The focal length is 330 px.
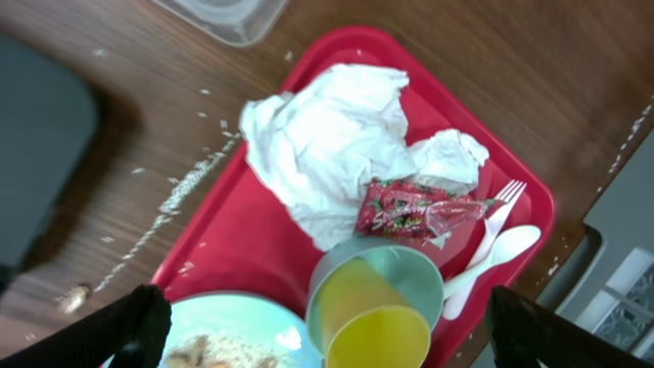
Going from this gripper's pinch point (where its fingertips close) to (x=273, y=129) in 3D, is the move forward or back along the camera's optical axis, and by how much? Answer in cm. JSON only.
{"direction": "forward", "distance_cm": 14.5}

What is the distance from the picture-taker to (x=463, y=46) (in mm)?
275

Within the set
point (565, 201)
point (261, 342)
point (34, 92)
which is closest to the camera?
point (34, 92)

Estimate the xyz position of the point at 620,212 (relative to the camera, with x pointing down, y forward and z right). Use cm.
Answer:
(2.8, 33.4, 29.9)

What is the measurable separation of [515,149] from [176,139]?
0.300m

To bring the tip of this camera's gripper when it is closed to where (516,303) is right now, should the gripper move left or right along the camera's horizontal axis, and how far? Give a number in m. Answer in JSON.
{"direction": "right", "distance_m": 0.047}

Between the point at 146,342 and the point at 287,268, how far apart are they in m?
0.211

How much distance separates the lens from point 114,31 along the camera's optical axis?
0.709 feet

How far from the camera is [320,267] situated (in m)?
0.282

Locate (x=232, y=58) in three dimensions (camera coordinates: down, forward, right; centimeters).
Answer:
(-9.0, 23.7, -6.8)

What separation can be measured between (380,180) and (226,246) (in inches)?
5.42

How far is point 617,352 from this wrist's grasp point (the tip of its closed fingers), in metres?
0.064

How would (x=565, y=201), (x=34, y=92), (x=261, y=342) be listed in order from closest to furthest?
1. (x=34, y=92)
2. (x=261, y=342)
3. (x=565, y=201)

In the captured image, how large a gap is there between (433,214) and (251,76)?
7.32 inches

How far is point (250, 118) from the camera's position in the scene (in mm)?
231

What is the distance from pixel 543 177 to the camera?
1.089 feet

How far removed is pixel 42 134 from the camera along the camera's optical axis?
22.2 centimetres

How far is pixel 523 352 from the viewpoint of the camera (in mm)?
79

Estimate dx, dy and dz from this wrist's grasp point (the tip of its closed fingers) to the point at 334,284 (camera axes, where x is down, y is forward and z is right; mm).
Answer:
(44, 162, 7)

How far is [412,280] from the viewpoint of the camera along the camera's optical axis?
29.0 cm

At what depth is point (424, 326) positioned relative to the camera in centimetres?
22.6

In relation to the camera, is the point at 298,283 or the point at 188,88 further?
the point at 298,283

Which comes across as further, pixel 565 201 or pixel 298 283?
pixel 565 201

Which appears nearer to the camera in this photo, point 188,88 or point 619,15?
point 188,88

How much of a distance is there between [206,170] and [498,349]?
0.224 metres

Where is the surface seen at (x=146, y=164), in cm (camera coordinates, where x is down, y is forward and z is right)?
(-1.5, 24.4, -13.4)

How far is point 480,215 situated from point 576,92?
151 mm
